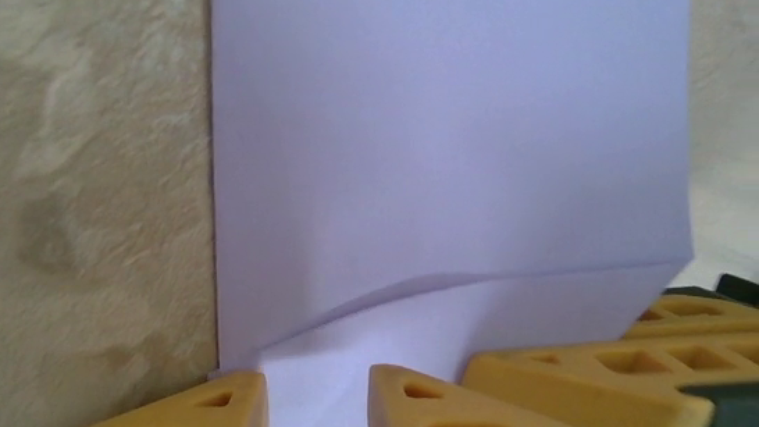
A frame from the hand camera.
[INFO] lateral correction for the paper near (451, 39): Right
[INFO] up/down move to align with the paper near (451, 39) (tool frame): 0.05 meters up
[INFO] range to the paper near (451, 39): 0.09 meters
